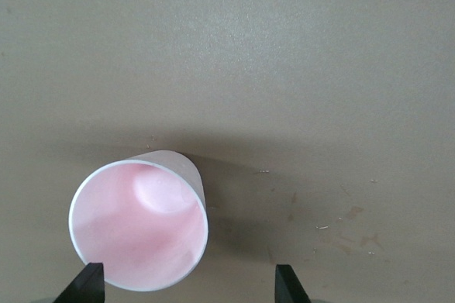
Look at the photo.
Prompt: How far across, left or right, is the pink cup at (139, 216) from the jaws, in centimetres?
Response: That's 4.4 cm to the left.

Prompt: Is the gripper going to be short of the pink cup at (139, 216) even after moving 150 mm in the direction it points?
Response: No

